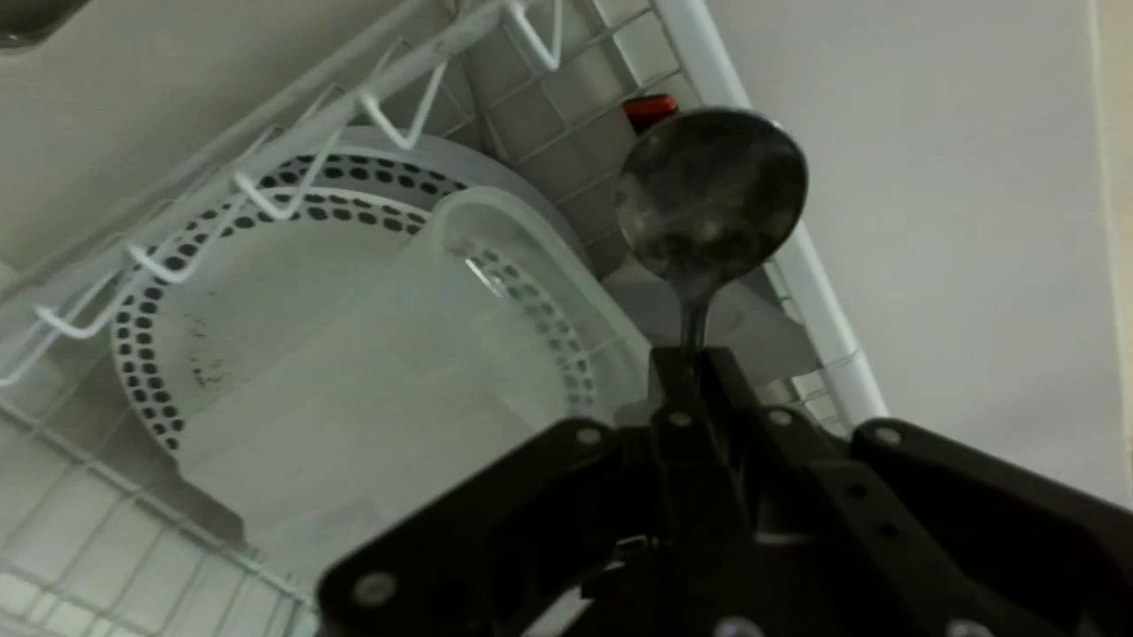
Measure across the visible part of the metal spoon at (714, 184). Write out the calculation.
True size ~ 4.6 cm
Endpoints: (645, 268), (769, 120)
Apparent size = sqrt((769 - 645)**2 + (268 - 120)**2) = 193 px
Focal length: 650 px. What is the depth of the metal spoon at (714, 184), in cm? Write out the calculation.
Distance from the camera = focal length * true size / apparent size = 650 * 4.6 / 193 = 15.5 cm
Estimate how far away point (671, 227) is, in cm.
16.4
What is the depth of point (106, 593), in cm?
39.7
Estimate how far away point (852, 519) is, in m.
0.091
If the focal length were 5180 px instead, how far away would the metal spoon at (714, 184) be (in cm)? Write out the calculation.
Distance from the camera = focal length * true size / apparent size = 5180 * 4.6 / 193 = 123.5 cm
